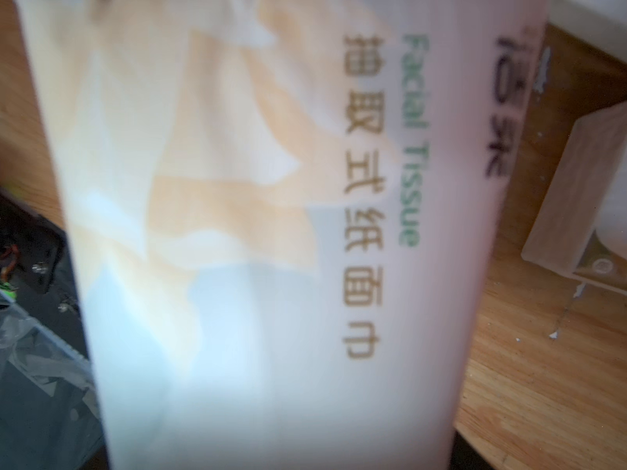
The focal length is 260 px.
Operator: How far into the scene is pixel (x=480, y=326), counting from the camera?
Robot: Approx. 20.8 cm
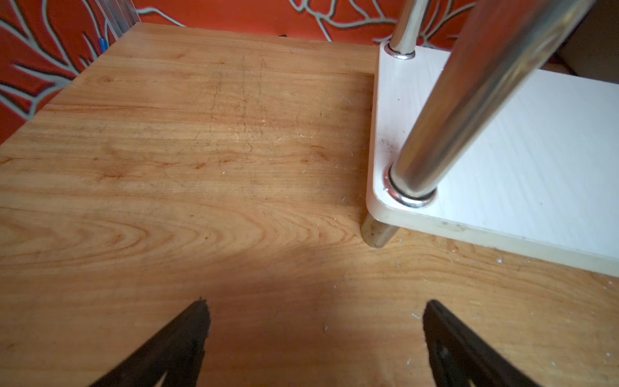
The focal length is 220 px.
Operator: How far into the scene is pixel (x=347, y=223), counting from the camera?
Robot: Approx. 17.8 cm
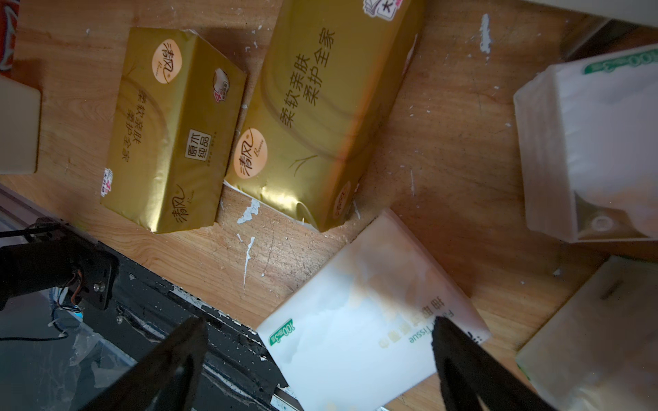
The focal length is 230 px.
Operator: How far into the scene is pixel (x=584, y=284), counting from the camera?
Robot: Approx. 15.4 cm
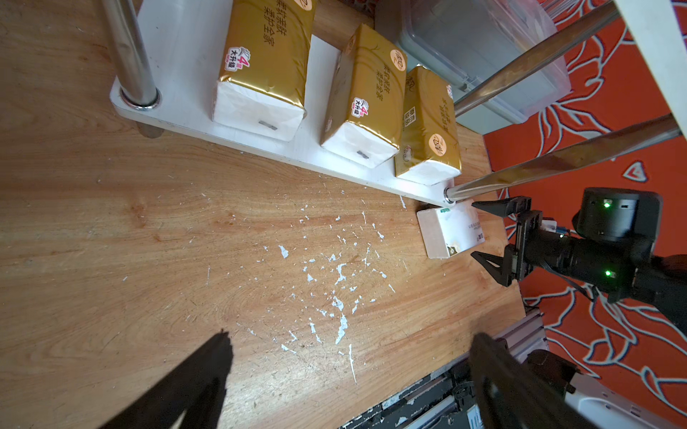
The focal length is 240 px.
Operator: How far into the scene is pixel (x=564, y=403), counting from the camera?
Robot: Approx. 6.1 cm
